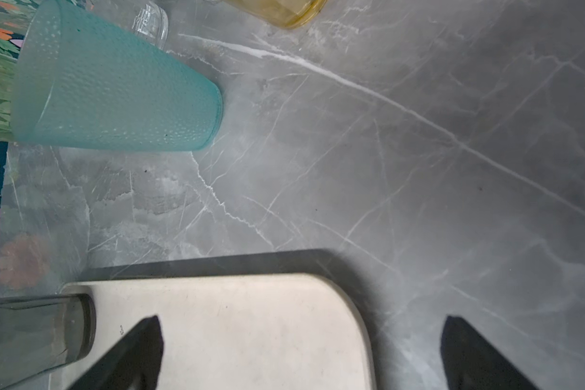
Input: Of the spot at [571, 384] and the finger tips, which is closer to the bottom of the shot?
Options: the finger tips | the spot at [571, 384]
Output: the spot at [571, 384]
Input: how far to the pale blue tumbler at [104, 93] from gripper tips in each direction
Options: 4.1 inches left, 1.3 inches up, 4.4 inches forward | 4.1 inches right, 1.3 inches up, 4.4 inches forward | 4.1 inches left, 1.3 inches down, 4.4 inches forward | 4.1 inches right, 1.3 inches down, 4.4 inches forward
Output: 4.1 inches left, 1.3 inches up, 4.4 inches forward
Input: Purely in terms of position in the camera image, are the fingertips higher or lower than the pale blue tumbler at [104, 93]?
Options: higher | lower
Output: lower
